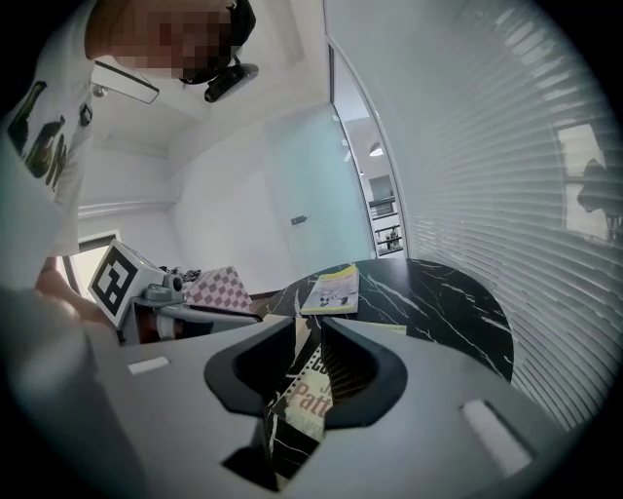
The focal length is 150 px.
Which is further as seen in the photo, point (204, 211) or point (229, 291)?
point (204, 211)

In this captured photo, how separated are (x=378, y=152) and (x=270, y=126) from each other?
2.514 meters

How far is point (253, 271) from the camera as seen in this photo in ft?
6.642

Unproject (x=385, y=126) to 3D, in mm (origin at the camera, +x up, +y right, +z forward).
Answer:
(636, 392, 604)

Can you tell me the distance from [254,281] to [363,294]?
1.920 metres

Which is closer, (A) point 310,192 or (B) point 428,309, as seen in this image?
(B) point 428,309

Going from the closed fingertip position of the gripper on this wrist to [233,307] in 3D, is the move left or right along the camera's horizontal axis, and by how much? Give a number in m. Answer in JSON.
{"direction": "left", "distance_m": 0.812}

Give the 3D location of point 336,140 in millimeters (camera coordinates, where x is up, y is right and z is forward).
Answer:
(1253, 289, 1525)

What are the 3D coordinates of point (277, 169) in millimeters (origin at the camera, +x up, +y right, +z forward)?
(949, -420, 1672)

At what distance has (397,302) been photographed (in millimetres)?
379

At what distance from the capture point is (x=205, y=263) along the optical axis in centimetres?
211.4

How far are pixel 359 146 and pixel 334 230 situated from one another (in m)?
2.472

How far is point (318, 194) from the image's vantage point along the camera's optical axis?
5.545 ft

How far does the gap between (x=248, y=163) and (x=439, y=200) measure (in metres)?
2.027

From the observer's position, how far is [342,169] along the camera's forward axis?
1597mm

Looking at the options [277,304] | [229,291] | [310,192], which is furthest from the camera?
[310,192]

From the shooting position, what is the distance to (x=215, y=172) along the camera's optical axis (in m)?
1.773

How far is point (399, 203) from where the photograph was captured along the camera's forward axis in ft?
2.469

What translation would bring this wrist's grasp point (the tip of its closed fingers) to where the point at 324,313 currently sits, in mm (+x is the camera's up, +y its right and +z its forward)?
(-156, 46, 327)

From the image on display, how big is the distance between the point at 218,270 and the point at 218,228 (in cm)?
82.9

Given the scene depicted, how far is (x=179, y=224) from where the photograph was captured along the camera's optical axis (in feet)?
6.672

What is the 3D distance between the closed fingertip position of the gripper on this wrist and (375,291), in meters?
0.437

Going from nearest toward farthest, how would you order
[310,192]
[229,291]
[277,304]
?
1. [277,304]
2. [229,291]
3. [310,192]

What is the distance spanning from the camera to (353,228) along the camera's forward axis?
1741 mm

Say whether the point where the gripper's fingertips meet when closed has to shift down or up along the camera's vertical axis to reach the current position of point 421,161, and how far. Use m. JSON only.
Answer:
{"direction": "up", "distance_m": 0.400}

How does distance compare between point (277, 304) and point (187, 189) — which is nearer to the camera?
point (277, 304)

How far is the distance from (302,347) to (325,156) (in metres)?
1.826
